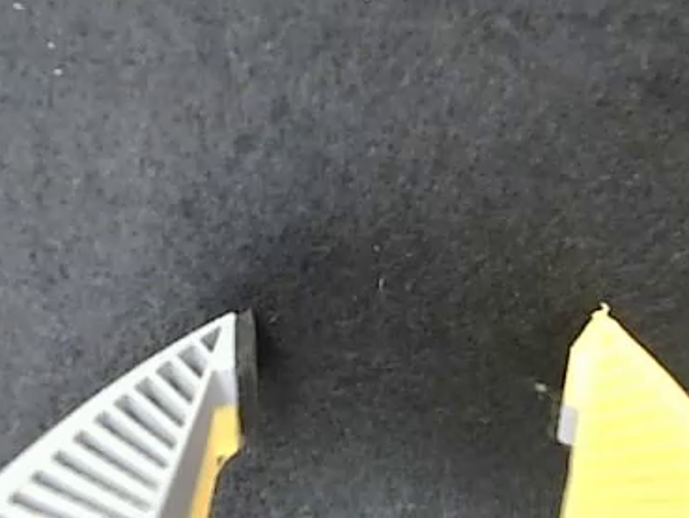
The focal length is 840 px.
What is the Euclidean distance between the spot at pixel <238, 273> and the spot at pixel <422, 148> (centimetres)? Answer in JSON.
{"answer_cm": 4.1}

depth from camera for the spot at pixel <422, 148>
In centimetres, please. Answer in JSON.
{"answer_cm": 14.9}

How far back from the lens is the spot at pixel <458, 300> (centimetres)? Answer in JSON.
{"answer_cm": 15.4}

Camera-to-spot at pixel <238, 273> range (centimetres)? Answer in JSON.
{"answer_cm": 15.6}

Estimate depth: the spot at pixel <10, 128>. In centimetres, please. Answer in JSON.
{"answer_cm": 15.4}

How far does the camera sit from the spot at pixel <120, 320> (centimetres)? Answer in JSON.
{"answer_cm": 16.0}

What distance separates the spot at pixel <549, 113> from the camera (centimetres)? Answer in JSON.
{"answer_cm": 14.6}

Find the depth of the spot at pixel <228, 517>. In centimetres, please. Answer in JSON.
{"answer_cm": 16.6}

